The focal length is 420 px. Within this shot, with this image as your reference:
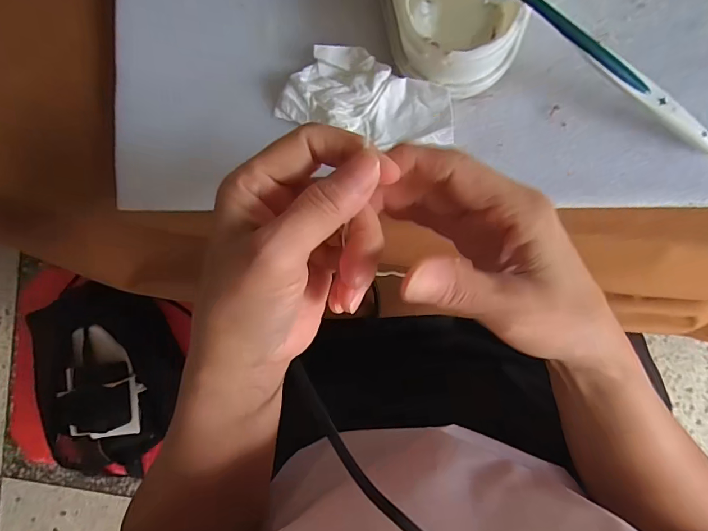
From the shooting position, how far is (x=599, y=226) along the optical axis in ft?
0.90

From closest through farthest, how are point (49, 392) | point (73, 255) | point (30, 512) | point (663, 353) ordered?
point (73, 255), point (49, 392), point (663, 353), point (30, 512)

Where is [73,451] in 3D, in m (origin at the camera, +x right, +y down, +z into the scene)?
(-0.338, 0.224, 0.502)

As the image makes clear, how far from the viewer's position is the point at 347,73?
0.903 feet

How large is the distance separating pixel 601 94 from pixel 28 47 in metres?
0.42

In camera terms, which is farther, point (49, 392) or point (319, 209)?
point (49, 392)

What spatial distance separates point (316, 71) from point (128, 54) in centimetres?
13.6

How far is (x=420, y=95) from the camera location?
260 mm

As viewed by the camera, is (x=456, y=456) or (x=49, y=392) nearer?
(x=456, y=456)

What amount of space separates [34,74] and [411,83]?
31.0 centimetres

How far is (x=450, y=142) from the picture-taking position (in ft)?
0.87

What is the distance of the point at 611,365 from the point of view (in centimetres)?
19.3

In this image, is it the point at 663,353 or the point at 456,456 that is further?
the point at 663,353

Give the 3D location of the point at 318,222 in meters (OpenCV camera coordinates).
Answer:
(-0.013, -0.016, 0.153)

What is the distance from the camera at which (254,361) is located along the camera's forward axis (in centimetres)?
17.4

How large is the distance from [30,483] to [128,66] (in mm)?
1297

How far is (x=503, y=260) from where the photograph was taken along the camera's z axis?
17.7 cm

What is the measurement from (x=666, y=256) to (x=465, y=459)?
276 millimetres

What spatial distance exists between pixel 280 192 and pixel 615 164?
0.21 m

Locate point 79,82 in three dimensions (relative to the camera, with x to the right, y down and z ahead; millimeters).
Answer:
(-236, -158, 358)

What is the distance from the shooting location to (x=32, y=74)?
0.34 metres

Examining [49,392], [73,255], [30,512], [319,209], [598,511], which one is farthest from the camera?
[30,512]

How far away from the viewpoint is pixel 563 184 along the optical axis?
0.27m
